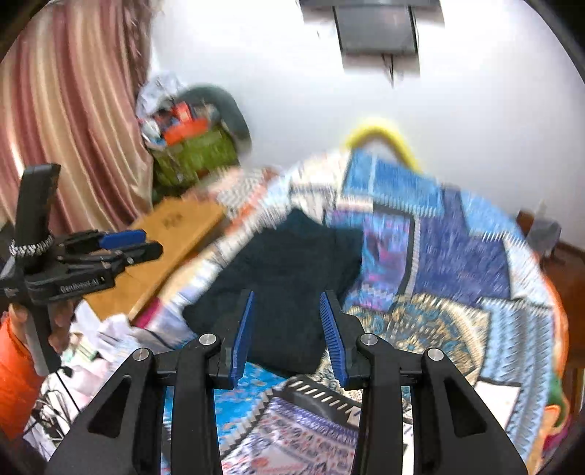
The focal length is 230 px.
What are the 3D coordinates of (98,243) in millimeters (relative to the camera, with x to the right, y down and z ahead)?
(-163, 1, 148)

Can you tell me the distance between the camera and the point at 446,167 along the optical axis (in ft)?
3.303

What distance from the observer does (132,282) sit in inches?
19.37

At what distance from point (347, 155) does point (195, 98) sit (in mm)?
1187

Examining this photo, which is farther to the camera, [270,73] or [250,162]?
[250,162]

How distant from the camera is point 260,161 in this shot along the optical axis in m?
1.585

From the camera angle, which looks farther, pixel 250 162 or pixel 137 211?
pixel 250 162

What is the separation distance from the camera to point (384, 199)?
1.562 feet

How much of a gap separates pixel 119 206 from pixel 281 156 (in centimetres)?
120.0

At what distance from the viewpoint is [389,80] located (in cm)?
85.9

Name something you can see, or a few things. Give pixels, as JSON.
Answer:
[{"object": "curtain", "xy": [66, 121]}]

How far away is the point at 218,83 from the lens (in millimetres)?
1256

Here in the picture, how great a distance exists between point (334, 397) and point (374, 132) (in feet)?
4.202

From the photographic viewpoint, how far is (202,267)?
0.468 metres

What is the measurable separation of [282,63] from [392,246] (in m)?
1.247

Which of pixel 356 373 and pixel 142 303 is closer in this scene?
pixel 356 373

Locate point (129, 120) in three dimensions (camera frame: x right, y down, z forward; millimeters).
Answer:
(-1127, -882, 1172)

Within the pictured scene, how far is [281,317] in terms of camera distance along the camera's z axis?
30.5 cm
